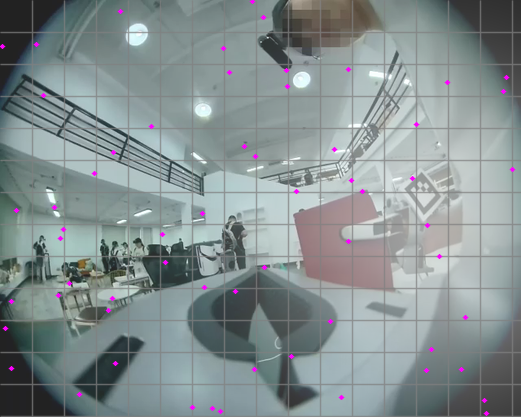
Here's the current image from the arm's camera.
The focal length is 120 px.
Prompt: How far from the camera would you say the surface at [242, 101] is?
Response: 3.99m

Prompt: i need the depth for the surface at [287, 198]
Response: 3.79m

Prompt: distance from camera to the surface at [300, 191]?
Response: 3.78m

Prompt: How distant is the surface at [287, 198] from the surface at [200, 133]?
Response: 4.69m

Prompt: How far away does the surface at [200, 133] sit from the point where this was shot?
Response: 4.66m

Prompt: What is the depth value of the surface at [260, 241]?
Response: 3.59m

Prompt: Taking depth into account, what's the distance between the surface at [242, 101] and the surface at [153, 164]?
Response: 4.10m

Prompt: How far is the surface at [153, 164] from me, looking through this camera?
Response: 2.53m

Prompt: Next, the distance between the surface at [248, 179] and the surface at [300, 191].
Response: 1.79m

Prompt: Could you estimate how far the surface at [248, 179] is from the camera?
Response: 4.16m

